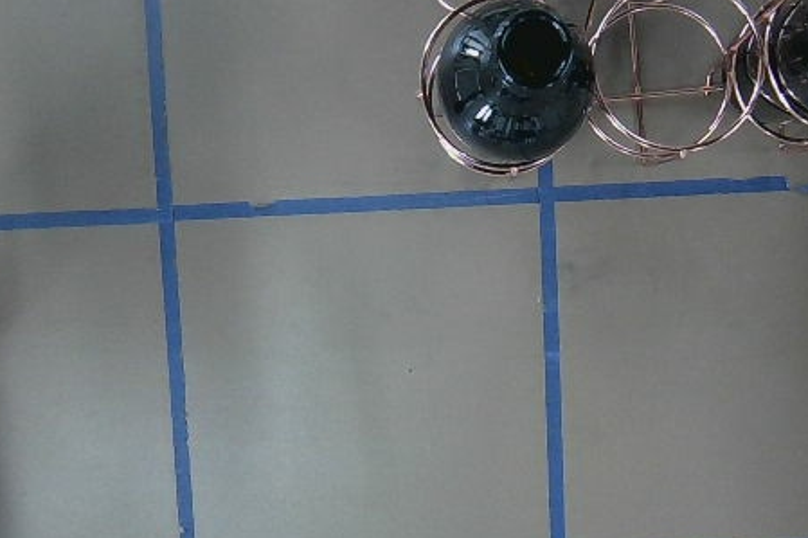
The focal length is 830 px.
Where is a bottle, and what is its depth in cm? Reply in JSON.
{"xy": [515, 67], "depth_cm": 27.6}
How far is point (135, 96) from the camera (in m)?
0.527
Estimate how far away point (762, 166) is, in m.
0.529
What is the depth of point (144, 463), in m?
0.546
